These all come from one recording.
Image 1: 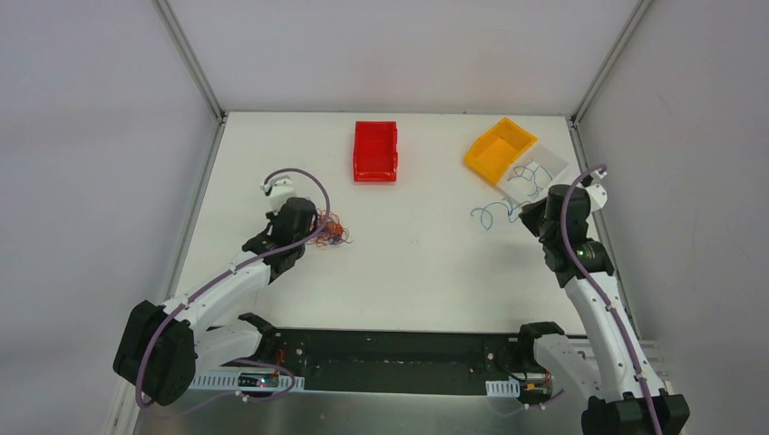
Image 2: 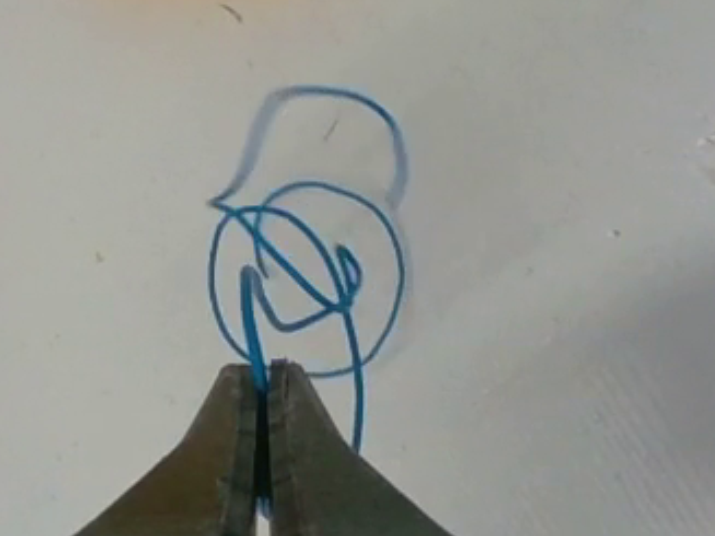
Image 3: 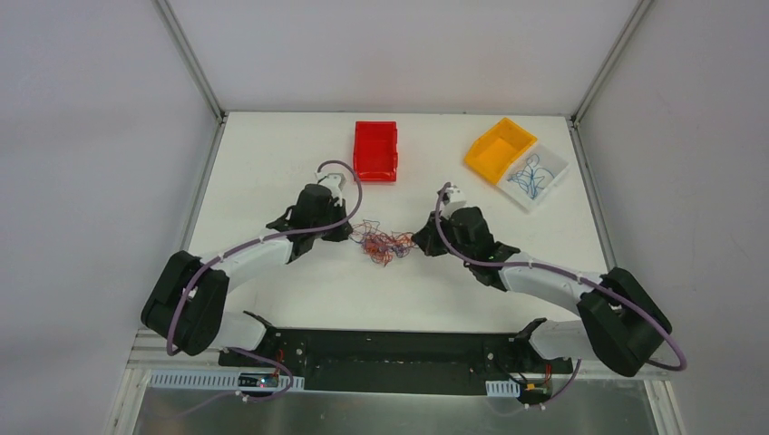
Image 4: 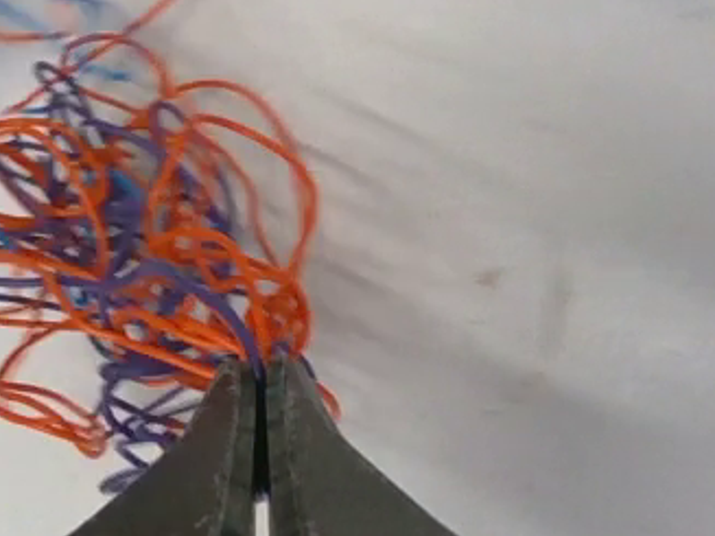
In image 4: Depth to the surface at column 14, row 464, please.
27 centimeters
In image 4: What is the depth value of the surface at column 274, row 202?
24 centimeters
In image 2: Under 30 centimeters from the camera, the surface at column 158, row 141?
No
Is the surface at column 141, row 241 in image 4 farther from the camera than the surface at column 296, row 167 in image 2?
No
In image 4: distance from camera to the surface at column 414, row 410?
22 centimeters
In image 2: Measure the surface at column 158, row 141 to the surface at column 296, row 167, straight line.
7 centimeters
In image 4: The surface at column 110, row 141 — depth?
26 centimeters
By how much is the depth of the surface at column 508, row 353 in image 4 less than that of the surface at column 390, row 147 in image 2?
13 centimeters
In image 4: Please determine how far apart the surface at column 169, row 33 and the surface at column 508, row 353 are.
13 centimeters
